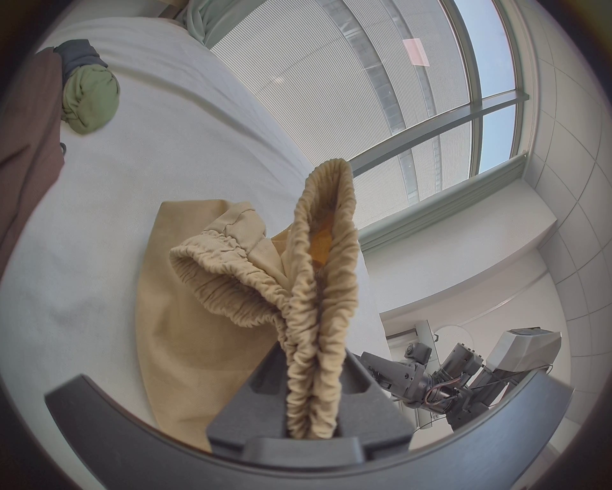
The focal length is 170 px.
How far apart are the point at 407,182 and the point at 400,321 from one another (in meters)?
1.861

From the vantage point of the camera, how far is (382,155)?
1.138m

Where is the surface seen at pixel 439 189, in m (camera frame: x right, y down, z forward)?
(1.461, -0.605, 1.456)

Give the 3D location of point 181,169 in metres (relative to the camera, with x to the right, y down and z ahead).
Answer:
(-0.192, -0.116, 0.203)

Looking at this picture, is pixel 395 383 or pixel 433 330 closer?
pixel 395 383

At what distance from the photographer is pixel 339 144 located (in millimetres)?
1167

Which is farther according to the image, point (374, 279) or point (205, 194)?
point (374, 279)

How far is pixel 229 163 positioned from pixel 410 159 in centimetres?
148.5

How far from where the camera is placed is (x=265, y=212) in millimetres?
355

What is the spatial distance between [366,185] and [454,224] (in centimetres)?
125.3

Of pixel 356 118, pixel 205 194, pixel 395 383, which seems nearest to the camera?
pixel 395 383

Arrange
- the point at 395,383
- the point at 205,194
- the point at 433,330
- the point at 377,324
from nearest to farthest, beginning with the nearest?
the point at 395,383
the point at 205,194
the point at 377,324
the point at 433,330

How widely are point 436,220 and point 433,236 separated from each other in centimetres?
19.5

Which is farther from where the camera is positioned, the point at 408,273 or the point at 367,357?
the point at 408,273

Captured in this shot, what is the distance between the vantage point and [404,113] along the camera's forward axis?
945mm

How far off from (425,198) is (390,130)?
877 millimetres

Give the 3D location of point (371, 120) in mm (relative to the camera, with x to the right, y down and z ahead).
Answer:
(492, -938, 1014)

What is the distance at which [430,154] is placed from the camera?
113.2cm

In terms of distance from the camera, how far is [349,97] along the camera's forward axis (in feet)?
2.860

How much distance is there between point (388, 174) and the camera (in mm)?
1299

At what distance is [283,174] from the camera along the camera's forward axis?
536mm

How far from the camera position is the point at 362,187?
140.9cm

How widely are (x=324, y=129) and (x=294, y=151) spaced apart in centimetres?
47.5
